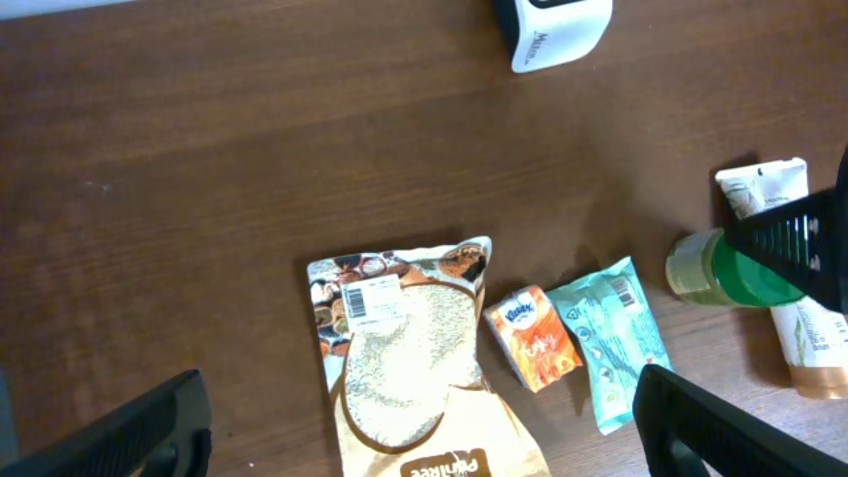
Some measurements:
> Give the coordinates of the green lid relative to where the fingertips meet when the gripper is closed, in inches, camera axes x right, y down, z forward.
(9.5, 0.0, 8.5)
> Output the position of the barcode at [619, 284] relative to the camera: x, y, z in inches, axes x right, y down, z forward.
(6.5, 1.5, 14.2)
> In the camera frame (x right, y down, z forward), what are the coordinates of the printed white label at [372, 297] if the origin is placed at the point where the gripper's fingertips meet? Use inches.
(-1.6, 0.6, 10.3)
